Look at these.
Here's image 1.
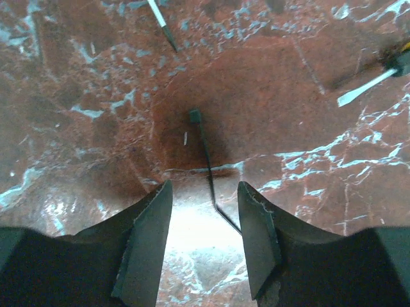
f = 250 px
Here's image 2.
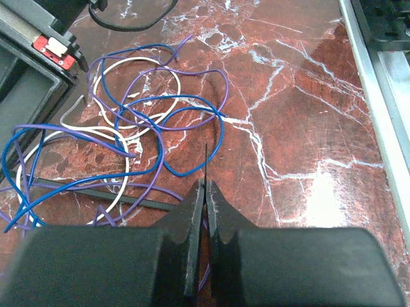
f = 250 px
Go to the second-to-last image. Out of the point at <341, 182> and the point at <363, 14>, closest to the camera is the point at <363, 14>.
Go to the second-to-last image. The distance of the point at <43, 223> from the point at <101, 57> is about 9.8 cm.
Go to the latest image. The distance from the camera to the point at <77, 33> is 27.4 cm.
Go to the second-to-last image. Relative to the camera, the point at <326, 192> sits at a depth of 17.9 cm.
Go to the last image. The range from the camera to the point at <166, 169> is 17.8 cm.
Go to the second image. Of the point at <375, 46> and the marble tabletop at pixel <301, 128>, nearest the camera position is the marble tabletop at pixel <301, 128>.
